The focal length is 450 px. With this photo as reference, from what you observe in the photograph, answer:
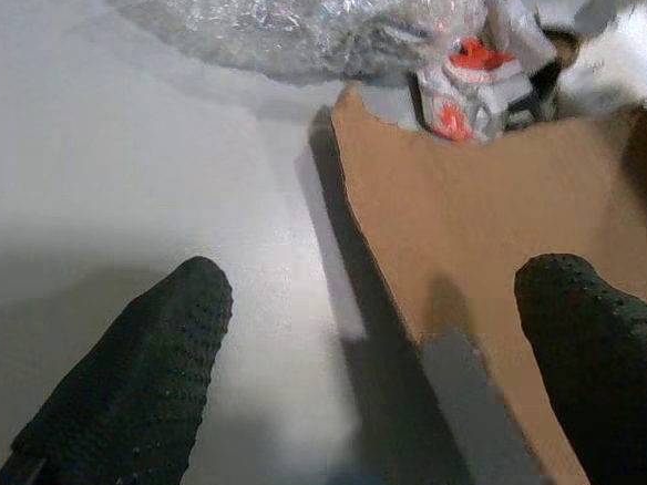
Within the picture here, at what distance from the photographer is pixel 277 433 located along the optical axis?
0.10 metres

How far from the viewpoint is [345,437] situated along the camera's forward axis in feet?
0.35

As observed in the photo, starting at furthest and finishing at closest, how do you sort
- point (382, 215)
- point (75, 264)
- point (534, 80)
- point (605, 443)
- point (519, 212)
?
1. point (534, 80)
2. point (519, 212)
3. point (382, 215)
4. point (75, 264)
5. point (605, 443)

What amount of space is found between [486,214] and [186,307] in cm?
12.4

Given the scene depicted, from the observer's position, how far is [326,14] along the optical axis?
16.1 cm

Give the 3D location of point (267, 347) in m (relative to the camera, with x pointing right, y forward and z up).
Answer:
(-0.013, 0.108, -0.025)

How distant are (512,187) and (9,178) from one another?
0.17 metres

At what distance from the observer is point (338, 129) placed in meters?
0.14

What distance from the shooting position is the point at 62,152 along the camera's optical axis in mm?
117

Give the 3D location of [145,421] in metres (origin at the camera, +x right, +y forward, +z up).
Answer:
(-0.025, 0.063, -0.025)

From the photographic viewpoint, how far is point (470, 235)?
0.514ft

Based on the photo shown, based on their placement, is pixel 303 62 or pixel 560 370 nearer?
pixel 560 370

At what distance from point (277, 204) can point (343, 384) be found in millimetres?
55

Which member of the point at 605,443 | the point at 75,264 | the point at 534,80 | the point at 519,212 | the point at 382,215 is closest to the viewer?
the point at 605,443

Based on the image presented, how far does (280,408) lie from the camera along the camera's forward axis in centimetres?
10.3

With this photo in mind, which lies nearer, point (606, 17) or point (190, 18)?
point (190, 18)

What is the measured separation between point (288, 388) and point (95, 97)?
3.91 inches

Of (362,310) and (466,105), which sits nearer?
(362,310)

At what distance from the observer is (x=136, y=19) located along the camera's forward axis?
0.15 metres

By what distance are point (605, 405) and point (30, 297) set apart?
4.33 inches

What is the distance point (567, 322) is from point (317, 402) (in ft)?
0.19

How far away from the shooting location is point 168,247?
112 mm

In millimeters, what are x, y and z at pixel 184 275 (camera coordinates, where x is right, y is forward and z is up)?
(-27, 88, -6)
